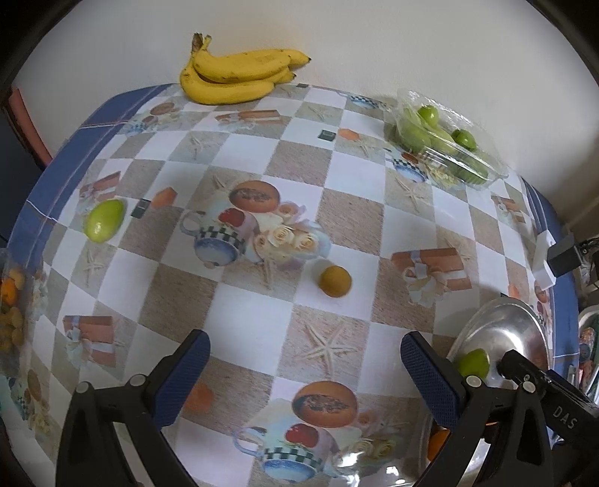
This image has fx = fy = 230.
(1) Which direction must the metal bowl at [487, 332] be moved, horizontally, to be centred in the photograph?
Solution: left
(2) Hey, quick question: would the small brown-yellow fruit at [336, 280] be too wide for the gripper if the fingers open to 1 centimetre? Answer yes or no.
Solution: yes
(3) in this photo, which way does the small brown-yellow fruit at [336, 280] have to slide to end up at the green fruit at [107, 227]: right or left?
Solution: left
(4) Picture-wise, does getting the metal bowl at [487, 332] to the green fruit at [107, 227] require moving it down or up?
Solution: up
